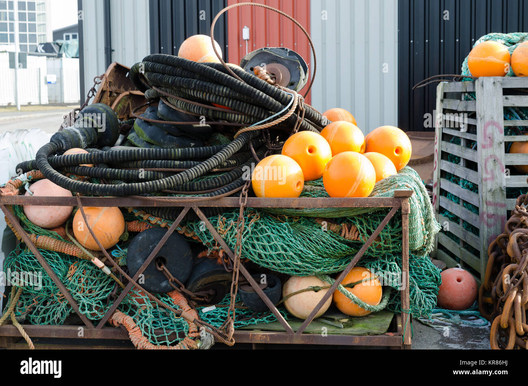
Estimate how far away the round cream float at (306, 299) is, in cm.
326.6
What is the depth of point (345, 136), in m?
3.77
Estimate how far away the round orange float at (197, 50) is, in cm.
398.0
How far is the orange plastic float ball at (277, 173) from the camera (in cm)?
321.3
